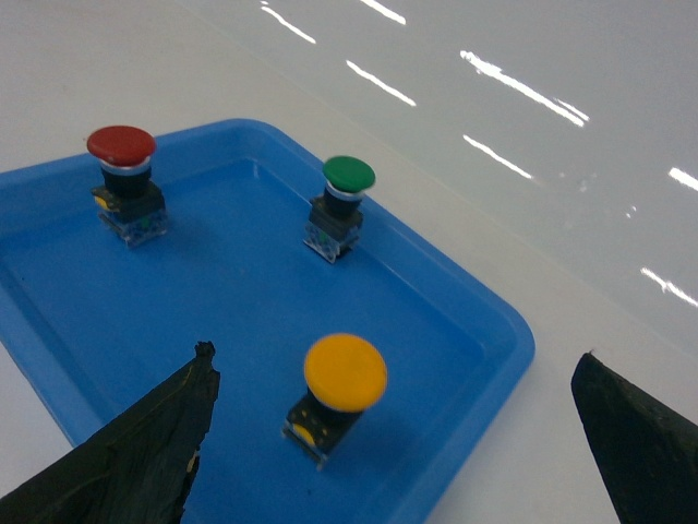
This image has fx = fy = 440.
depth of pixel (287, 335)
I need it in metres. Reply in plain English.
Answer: Approximately 0.291 meters.
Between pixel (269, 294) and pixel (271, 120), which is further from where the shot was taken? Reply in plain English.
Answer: The farther one is pixel (271, 120).
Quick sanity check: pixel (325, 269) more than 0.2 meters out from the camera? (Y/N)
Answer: Y
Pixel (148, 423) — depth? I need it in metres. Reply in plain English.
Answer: The depth is 0.074 meters.
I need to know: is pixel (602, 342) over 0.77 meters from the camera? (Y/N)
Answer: N
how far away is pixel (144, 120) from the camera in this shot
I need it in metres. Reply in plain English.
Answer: Around 0.423 meters.
